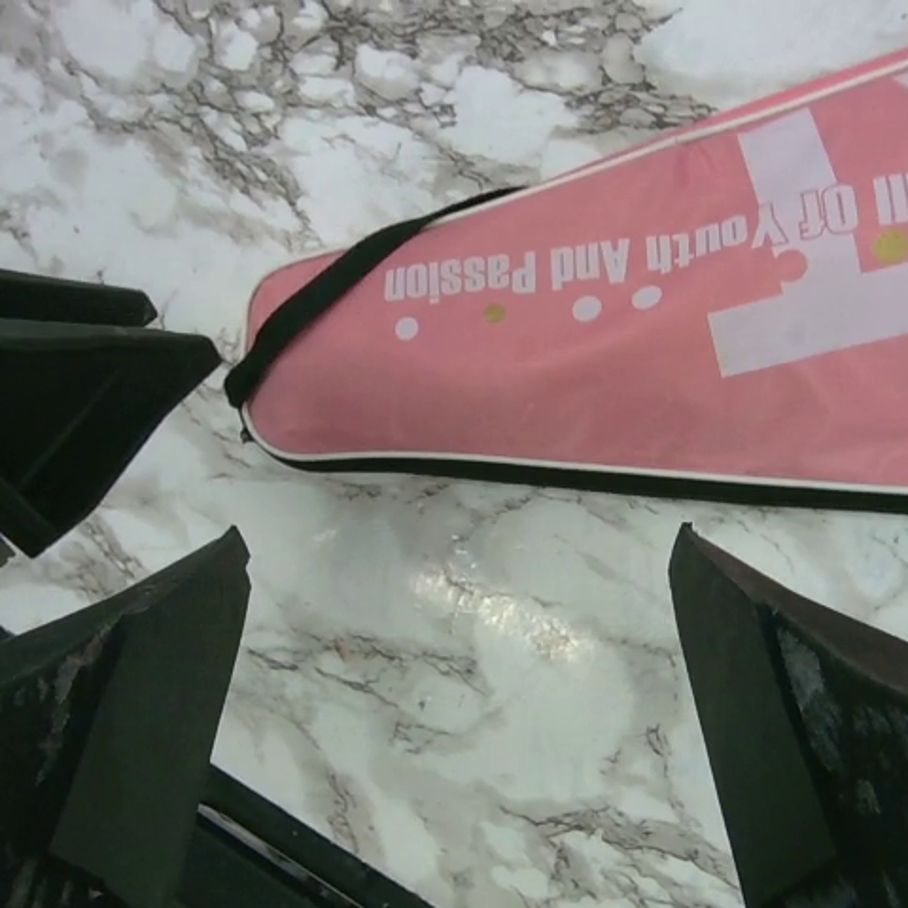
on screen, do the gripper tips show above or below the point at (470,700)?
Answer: The gripper tips appear above the point at (470,700) in the image.
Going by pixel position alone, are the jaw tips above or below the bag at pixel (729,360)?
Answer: The jaw tips appear below the bag at pixel (729,360) in the image.
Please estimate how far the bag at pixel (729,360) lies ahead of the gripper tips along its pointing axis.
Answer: 13 cm from the fingertips.
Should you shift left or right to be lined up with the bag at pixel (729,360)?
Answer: Looks like right.
